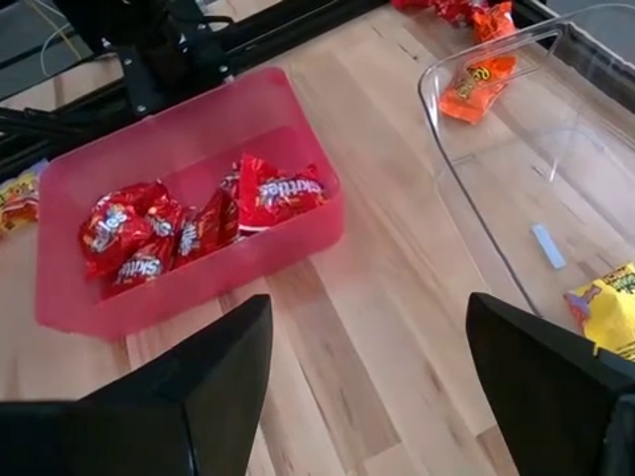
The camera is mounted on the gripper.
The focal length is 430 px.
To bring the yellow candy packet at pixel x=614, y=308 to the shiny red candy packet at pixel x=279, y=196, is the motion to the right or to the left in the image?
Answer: left
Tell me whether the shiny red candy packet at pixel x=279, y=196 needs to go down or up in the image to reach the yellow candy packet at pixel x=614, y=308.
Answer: down
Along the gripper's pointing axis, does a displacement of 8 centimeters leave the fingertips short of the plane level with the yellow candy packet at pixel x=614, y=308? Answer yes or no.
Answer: Yes.
